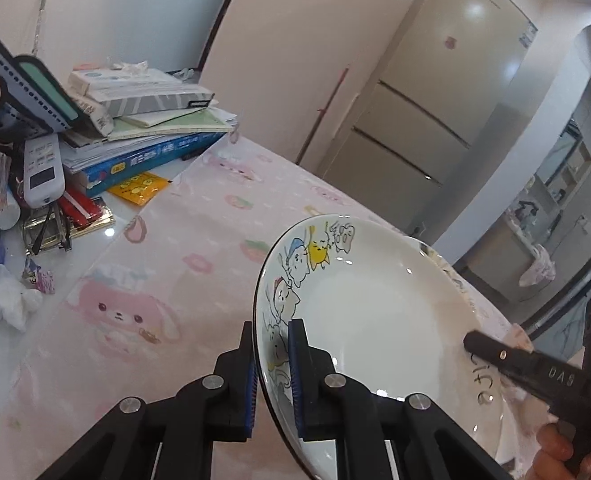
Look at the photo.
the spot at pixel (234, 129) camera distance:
37.7 centimetres.
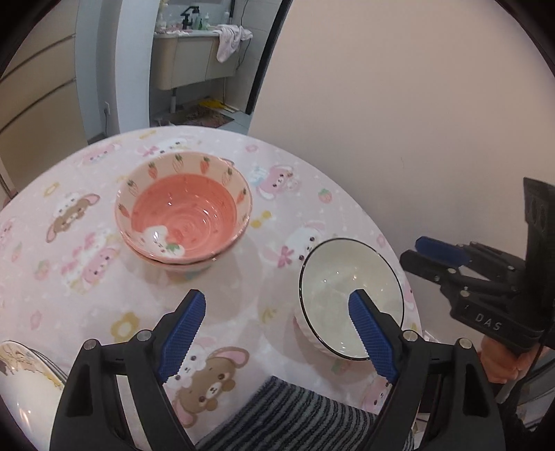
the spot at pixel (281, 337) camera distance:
19.4 centimetres.
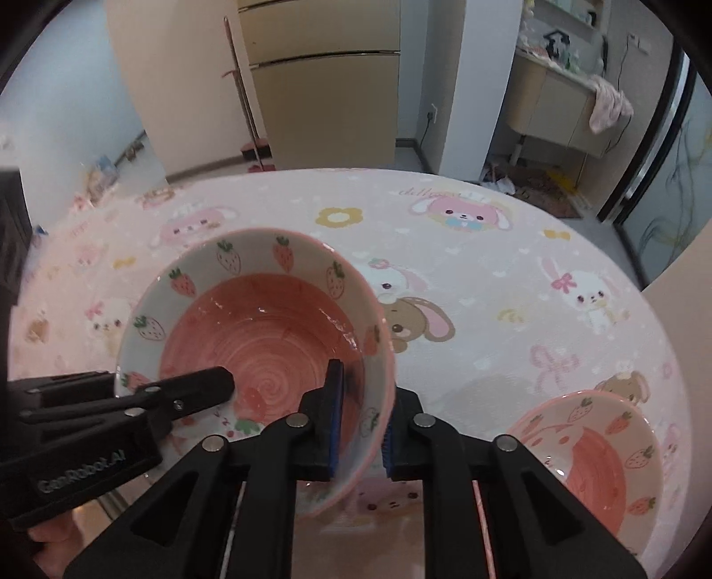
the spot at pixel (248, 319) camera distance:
14.6 centimetres.
